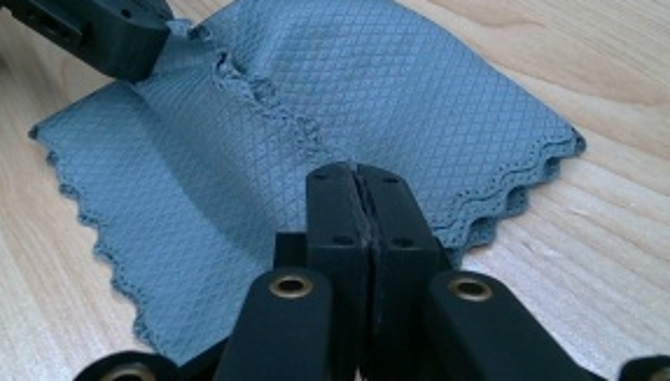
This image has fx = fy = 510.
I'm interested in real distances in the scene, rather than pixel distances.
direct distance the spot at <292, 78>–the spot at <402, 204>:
0.06 meters
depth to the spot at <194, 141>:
0.13 meters
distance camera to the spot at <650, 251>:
0.13 meters
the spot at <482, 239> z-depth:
0.12 meters
